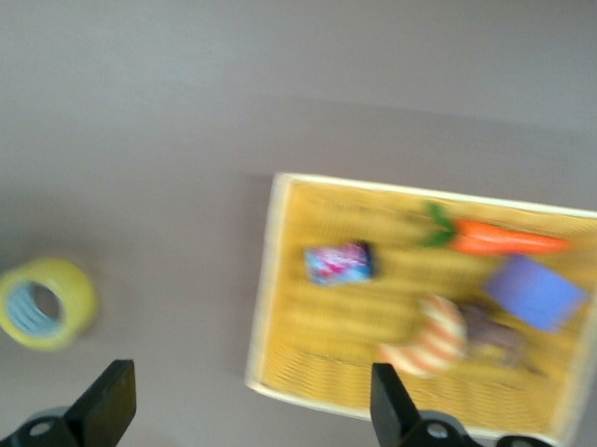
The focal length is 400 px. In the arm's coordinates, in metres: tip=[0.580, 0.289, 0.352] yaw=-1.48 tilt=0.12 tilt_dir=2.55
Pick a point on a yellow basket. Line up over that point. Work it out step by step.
Yellow basket: pixel (317, 335)
Where the gripper would land: (291, 222)
Error right in the image ≈ 0.033 m
Error up in the image ≈ -0.167 m
Image right, in the arm's axes = (cos(yaw), sin(yaw)) = (cos(-1.48), sin(-1.48)) = (0.091, -0.996)
Image up, in the arm's axes = (-sin(yaw), cos(yaw)) = (0.996, 0.091)
Move = error right · image right + error up · image up = 0.033 · (0.091, -0.996) + (-0.167) · (0.996, 0.091) = (-0.163, -0.048) m
Target = tip + move = (0.580, 0.289) + (-0.163, -0.048) = (0.417, 0.241) m
Distance to move = √((-0.163)² + (-0.048)²) = 0.170 m
Lined up already (within 0.02 m)? 0.170 ≥ 0.02, so no
